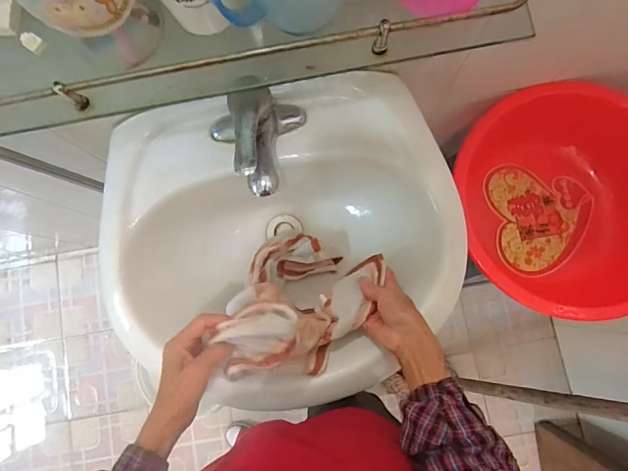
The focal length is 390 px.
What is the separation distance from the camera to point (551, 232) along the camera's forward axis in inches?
30.24

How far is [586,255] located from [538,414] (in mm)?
636

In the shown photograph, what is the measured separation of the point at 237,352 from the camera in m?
0.429

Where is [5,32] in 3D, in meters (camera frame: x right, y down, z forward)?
(-0.255, -0.168, 0.326)

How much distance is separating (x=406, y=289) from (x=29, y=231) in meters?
1.243

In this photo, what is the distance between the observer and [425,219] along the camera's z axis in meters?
0.522

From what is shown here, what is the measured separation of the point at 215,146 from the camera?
0.536 meters

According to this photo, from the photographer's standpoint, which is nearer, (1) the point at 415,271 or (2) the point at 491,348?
(1) the point at 415,271

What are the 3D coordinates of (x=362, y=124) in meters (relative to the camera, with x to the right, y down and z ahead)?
(0.065, -0.147, 0.524)

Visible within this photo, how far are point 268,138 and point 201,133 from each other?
106mm

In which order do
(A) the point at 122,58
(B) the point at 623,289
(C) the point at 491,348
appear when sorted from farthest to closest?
(C) the point at 491,348 → (B) the point at 623,289 → (A) the point at 122,58

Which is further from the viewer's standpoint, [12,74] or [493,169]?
[493,169]

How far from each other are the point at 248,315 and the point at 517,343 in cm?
100.2

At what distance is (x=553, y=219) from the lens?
77.3cm

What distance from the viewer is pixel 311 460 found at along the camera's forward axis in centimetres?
33.3

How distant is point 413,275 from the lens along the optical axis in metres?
0.530

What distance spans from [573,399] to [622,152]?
426mm

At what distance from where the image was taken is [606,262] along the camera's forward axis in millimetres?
730

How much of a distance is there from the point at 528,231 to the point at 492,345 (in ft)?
1.683

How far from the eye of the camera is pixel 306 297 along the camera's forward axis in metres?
0.612

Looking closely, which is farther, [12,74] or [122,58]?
[12,74]

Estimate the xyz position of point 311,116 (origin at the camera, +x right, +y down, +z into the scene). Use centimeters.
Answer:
(-0.3, -15.9, 52.8)

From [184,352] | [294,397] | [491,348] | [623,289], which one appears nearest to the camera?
[184,352]
